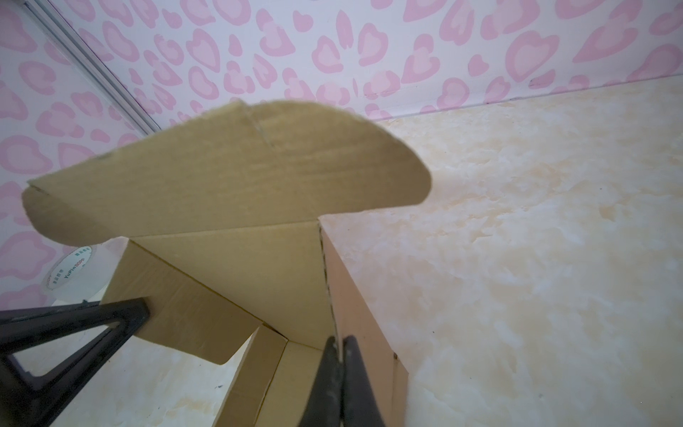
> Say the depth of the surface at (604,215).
27.7 centimetres
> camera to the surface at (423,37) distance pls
41.5 centimetres
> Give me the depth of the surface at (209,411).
26.7 centimetres
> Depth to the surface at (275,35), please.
45.6 centimetres
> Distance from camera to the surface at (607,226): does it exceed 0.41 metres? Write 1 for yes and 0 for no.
0
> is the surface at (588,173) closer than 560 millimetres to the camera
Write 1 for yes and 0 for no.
1
